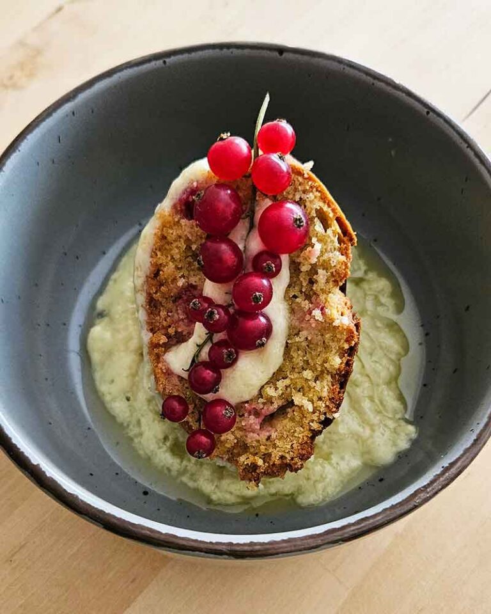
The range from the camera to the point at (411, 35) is 34.8 cm.
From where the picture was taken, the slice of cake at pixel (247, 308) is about 25.8 cm away.
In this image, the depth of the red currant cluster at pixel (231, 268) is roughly 25.9 cm.
